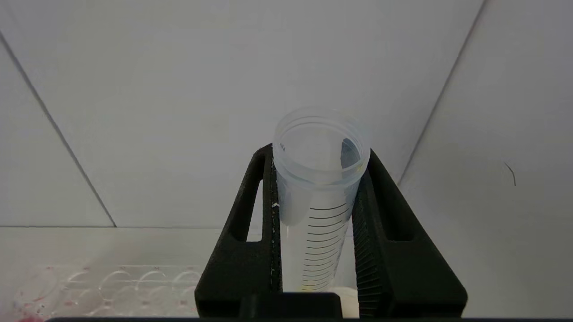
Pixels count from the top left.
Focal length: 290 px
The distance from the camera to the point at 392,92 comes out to 12 inches.
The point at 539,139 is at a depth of 7 inches.
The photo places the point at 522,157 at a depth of 8 inches.
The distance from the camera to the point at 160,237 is 17 inches.
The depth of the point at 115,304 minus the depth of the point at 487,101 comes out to 3 inches.
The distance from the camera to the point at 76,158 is 13 inches.
